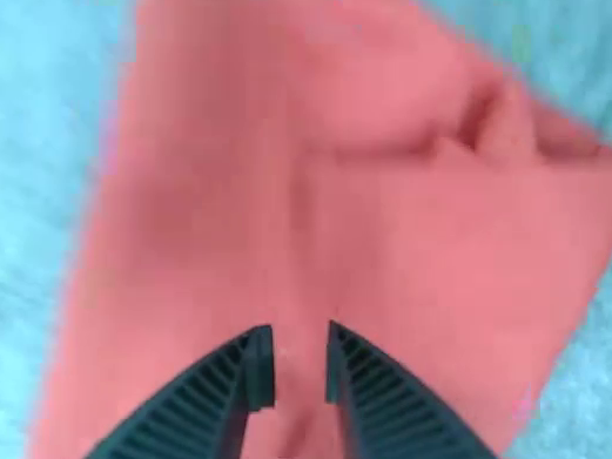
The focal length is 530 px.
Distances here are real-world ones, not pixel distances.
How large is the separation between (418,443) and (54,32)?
137mm

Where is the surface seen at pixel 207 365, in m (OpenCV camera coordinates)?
(-0.021, 0.029, 0.114)

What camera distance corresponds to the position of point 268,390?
124 millimetres

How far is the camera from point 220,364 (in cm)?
11.7

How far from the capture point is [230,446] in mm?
103

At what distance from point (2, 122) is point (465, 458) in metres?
0.147

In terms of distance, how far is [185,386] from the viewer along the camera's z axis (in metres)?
0.107

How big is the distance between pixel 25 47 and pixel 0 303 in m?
0.077

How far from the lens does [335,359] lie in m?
0.119

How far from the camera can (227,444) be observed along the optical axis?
99 millimetres

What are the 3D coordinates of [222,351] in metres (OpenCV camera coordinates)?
(-0.019, 0.028, 0.120)

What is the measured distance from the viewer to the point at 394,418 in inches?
3.79

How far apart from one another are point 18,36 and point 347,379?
12.6 centimetres

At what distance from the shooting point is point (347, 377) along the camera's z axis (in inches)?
4.26

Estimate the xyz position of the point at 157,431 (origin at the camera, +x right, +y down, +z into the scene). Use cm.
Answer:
(-2.6, 3.6, 9.4)

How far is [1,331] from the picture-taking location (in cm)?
16.6
